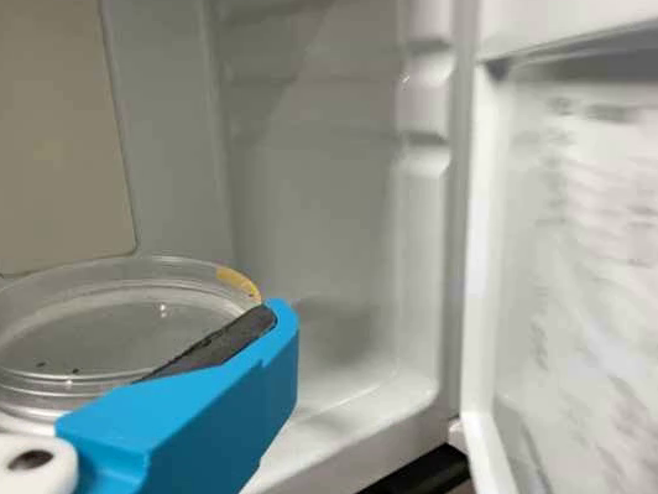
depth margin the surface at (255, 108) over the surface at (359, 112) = 9 centimeters.
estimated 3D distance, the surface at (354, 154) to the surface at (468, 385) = 15 centimeters.
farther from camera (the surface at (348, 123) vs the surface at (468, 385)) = The surface at (348, 123).
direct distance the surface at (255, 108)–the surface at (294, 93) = 5 centimeters.
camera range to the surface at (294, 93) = 38 centimeters.
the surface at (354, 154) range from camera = 34 centimeters.
